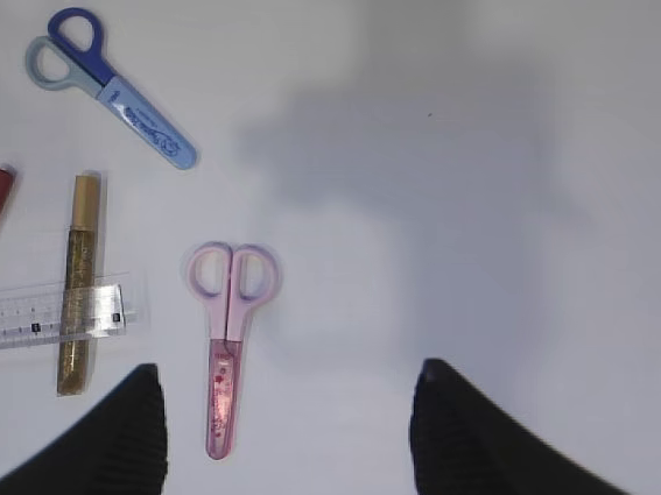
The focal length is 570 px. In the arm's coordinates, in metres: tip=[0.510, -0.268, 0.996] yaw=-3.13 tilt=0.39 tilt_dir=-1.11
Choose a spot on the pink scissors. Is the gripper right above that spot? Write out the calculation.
Pink scissors: pixel (230, 308)
Spot straight below the gripper: (340, 275)
Gap right in the picture ≈ -0.063 m
Gap up in the picture ≈ -0.019 m
Picture right, in the arm's axes = (cos(yaw), sin(yaw)) = (cos(-3.13), sin(-3.13)) = (-1.000, -0.012)
Picture up, in the arm's axes = (-sin(yaw), cos(yaw)) = (0.012, -1.000)
Move = gap right × picture right + gap up × picture up = -0.063 × (-1.000, -0.012) + (-0.019) × (0.012, -1.000) = (0.063, 0.020) m
New position = tip + move = (0.510, -0.268) + (0.063, 0.020) = (0.573, -0.248) m
Distance to move = √(0.063² + 0.020²) = 0.066 m
Lined up (within 0.02 m)? 0.066 ≥ 0.02, so no
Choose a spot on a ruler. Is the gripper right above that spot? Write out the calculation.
Ruler: pixel (20, 317)
Spot straight below the gripper: (340, 275)
Gap right in the picture ≈ -0.190 m
Gap up in the picture ≈ -0.027 m
Picture right, in the arm's axes = (cos(yaw), sin(yaw)) = (cos(-3.13), sin(-3.13)) = (-1.000, -0.012)
Picture up, in the arm's axes = (-sin(yaw), cos(yaw)) = (0.012, -1.000)
Move = gap right × picture right + gap up × picture up = -0.190 × (-1.000, -0.012) + (-0.027) × (0.012, -1.000) = (0.190, 0.029) m
New position = tip + move = (0.510, -0.268) + (0.190, 0.029) = (0.700, -0.239) m
Distance to move = √(0.190² + 0.029²) = 0.192 m
Lined up (within 0.02 m)? 0.192 ≥ 0.02, so no
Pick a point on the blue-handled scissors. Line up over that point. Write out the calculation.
Blue-handled scissors: pixel (90, 72)
Spot straight below the gripper: (340, 275)
Gap right in the picture ≈ -0.150 m
Gap up in the picture ≈ 0.118 m
Picture right, in the arm's axes = (cos(yaw), sin(yaw)) = (cos(-3.13), sin(-3.13)) = (-1.000, -0.012)
Picture up, in the arm's axes = (-sin(yaw), cos(yaw)) = (0.012, -1.000)
Move = gap right × picture right + gap up × picture up = -0.150 × (-1.000, -0.012) + 0.118 × (0.012, -1.000) = (0.151, -0.116) m
New position = tip + move = (0.510, -0.268) + (0.151, -0.116) = (0.661, -0.384) m
Distance to move = √(0.151² + (-0.116)²) = 0.190 m
Lined up before moving (within 0.02 m)? 0.190 ≥ 0.02, so no
